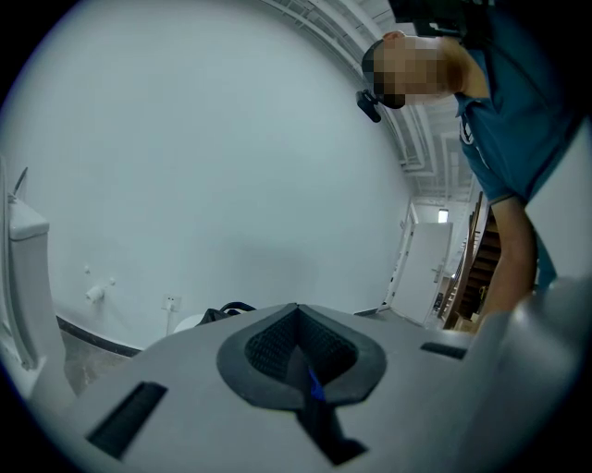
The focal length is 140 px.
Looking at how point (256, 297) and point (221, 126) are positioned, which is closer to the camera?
point (221, 126)

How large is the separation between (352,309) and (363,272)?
1.469 ft

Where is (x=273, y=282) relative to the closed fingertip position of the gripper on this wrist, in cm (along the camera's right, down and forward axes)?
(-13.5, 20.1, 64.9)

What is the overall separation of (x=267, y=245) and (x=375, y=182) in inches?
48.30

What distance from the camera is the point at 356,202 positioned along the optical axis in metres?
1.10

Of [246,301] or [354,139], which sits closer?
[246,301]

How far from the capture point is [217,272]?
58.8cm

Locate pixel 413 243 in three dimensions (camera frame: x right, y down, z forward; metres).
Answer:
(2.586, 0.141, 2.539)

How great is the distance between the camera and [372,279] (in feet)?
5.08

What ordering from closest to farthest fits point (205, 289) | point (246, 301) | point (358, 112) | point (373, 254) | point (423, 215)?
point (205, 289) < point (246, 301) < point (358, 112) < point (373, 254) < point (423, 215)

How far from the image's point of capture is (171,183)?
43.0cm

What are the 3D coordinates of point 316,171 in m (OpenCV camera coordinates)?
(0.129, -0.409, 0.816)

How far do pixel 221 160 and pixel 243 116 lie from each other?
0.26 m

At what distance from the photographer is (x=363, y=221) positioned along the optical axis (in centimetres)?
119.3

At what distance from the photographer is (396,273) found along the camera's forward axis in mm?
2676

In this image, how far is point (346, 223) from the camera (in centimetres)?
105.0

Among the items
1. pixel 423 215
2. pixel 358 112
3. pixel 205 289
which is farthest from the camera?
pixel 423 215

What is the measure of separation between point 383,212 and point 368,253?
518 mm

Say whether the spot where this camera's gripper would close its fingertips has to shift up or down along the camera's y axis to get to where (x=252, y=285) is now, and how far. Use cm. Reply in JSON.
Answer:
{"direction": "down", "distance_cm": 20.4}

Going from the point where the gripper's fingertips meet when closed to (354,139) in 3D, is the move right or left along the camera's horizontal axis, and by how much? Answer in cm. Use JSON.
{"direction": "right", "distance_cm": 48.4}

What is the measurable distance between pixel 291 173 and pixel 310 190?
0.16 m

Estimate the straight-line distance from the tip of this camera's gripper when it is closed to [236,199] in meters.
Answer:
0.60

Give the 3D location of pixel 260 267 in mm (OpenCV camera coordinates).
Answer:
(-184, 158, 703)

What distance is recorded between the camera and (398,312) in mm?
2266

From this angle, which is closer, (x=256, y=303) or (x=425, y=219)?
(x=256, y=303)

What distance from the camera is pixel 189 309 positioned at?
20.63 inches

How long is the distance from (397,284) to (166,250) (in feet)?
11.81
